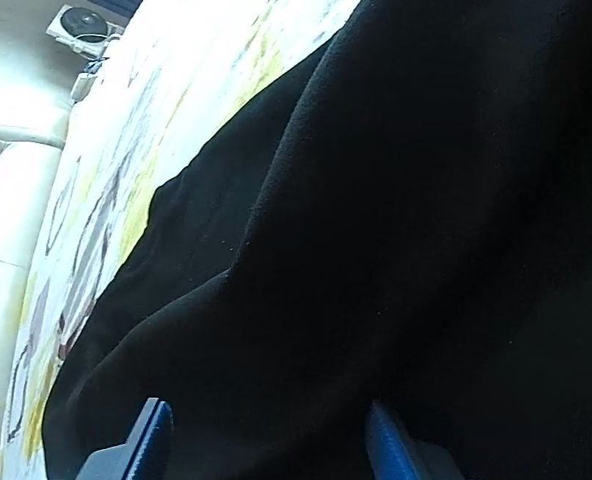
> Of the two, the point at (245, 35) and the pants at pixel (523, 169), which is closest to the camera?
The pants at pixel (523, 169), it seems.
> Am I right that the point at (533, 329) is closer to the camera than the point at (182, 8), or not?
yep
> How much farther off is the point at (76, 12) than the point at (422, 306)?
Close to 223.1 cm.
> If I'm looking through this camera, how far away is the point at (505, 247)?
Roughly 10.0 cm from the viewpoint.
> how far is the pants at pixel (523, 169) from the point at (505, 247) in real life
Looks like 1.9 cm.
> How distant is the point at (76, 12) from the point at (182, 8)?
I get 236.8 cm.
